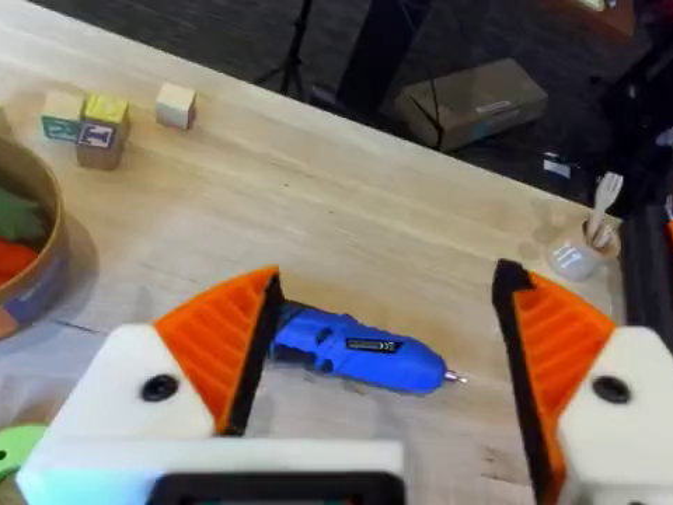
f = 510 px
Check the photo: how much farther is pixel (192, 37) than pixel (253, 126) (cm)? Leave out the unit. Answer: 113.7
which is nearer, pixel (325, 246) or pixel (375, 62) Answer: pixel (325, 246)
Is it more than 400 cm from the camera to pixel (626, 90)? Answer yes or no. Answer: No
Estimate how far pixel (232, 212) lies from pixel (626, 90) in the physical scene. (Unit: cm) Leave out the unit. Answer: 228.8
What's the camera's distance to pixel (232, 212) (cm)? Leave out the unit. Answer: 51.3
Checking: how far is pixel (119, 41) from pixel (375, 62) (cm)? Leave out the unit. Answer: 113.8
